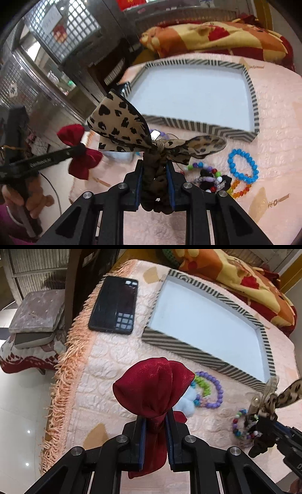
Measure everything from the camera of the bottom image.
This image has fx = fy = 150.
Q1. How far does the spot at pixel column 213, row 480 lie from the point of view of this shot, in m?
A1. 0.046 m

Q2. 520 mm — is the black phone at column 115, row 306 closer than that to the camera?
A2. yes

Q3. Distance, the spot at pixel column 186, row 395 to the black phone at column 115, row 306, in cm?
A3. 19.4 cm

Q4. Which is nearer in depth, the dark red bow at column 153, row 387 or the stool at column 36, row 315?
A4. the dark red bow

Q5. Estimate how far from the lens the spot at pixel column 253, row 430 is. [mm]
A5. 211 mm

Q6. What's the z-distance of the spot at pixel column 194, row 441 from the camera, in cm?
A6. 7.3 cm

